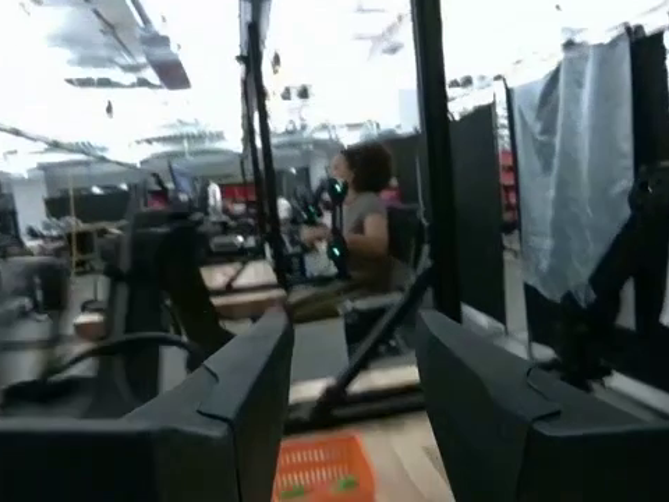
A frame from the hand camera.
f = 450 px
Operator: Camera-wise, point x=63, y=248 or point x=609, y=176, which is closer?
Robot: point x=609, y=176
Operator: Identify the one closer to the camera: point x=308, y=426 or point x=360, y=108.
Robot: point x=308, y=426
Operator: For this photo, is point x=519, y=339 or point x=74, y=109 closer to the camera?
Robot: point x=519, y=339
Operator: How far does the camera sit from point x=339, y=66?
Robot: 4.60 metres
Operator: Please determine how far apart point x=63, y=248 and point x=360, y=108 are.
Robot: 3.58 metres
Operator: I want to know how far point x=308, y=426 is from point x=74, y=109.
Robot: 5.20 metres
